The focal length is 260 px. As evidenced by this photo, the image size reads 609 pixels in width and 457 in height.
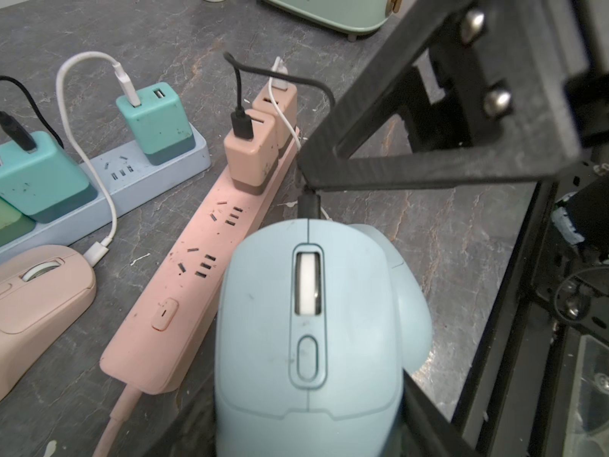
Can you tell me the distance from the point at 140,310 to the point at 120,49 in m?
0.35

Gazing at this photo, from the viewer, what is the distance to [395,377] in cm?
7.2

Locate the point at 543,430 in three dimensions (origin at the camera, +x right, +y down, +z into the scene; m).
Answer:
(0.162, 0.128, 0.170)

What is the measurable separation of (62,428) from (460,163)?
0.25 meters

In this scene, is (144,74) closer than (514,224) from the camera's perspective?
No

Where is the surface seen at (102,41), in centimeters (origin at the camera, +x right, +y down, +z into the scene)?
(-27.2, -23.6, 35.0)

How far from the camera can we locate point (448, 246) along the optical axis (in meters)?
0.24

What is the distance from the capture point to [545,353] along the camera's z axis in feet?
0.64

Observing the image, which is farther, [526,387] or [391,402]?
[526,387]

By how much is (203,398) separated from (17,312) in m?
0.16

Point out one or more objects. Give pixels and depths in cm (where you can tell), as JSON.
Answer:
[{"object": "black plug", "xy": [308, 203]}, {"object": "light blue wireless mouse", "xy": [308, 336], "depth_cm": 7.2}]

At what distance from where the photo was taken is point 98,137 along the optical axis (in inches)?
10.60

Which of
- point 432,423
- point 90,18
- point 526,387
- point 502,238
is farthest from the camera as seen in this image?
point 90,18

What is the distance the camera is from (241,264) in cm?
8.6

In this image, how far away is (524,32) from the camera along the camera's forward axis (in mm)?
66

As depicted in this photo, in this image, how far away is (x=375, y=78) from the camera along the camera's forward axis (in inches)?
3.41

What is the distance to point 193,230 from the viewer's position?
0.637 feet

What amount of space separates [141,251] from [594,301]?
374 millimetres
